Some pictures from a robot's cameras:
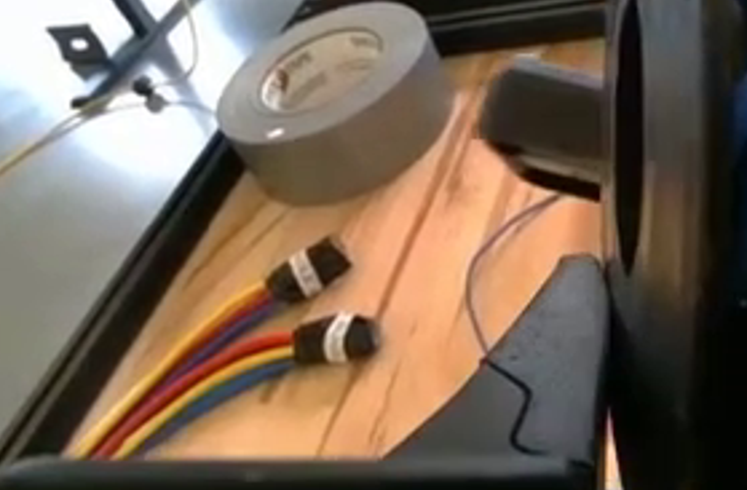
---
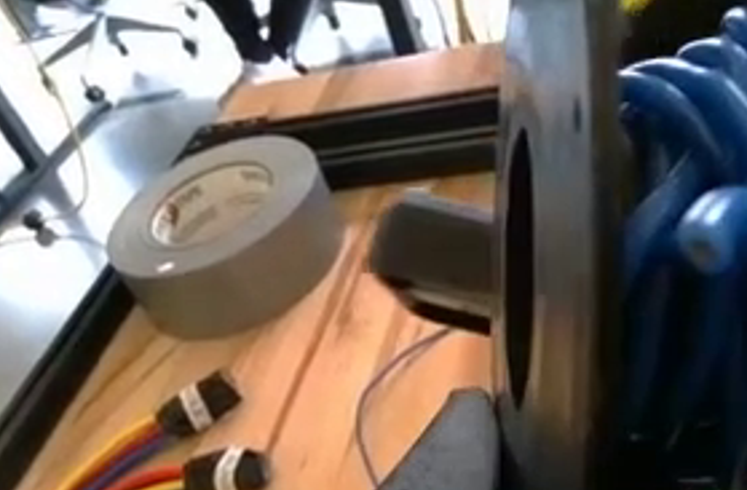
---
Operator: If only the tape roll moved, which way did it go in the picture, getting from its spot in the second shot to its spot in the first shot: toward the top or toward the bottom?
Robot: Toward the top.
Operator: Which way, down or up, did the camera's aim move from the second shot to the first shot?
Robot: Down.
